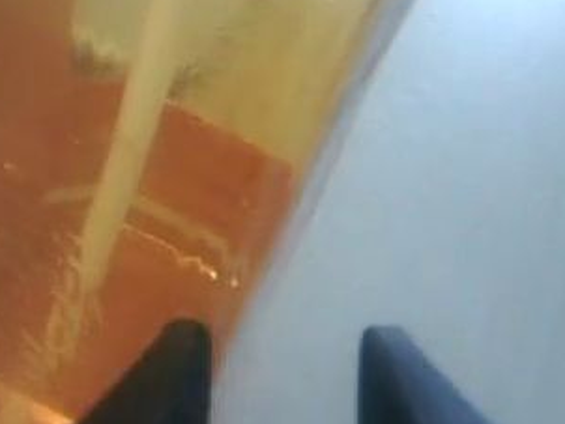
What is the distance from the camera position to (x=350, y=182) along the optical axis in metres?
0.331

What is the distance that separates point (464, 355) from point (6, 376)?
0.151 m

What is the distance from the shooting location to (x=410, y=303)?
0.304 m

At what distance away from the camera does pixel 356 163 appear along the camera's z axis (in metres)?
0.337

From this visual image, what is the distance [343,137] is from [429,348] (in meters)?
0.089

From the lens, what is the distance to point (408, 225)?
1.065ft

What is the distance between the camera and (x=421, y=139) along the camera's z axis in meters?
0.351

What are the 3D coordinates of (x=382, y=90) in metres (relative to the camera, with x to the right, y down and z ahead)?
(0.040, -0.048, 0.363)

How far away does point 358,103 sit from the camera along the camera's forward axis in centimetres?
35.5

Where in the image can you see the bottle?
(60, 146)

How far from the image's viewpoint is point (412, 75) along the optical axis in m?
0.372

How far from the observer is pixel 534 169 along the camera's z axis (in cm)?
35.5

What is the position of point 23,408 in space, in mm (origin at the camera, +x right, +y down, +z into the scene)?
(-58, 44, 212)
